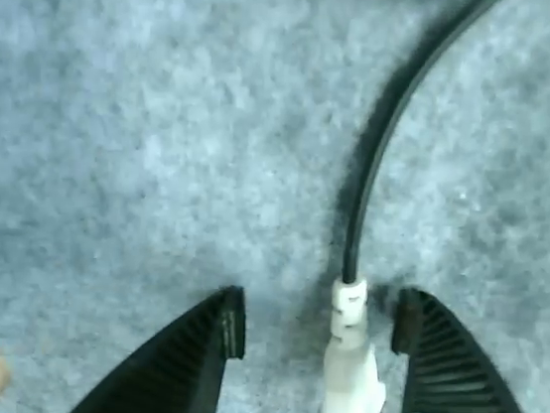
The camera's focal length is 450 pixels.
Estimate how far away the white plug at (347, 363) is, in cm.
11.9
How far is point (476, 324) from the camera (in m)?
0.11
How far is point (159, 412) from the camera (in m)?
0.08
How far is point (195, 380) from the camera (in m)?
0.09
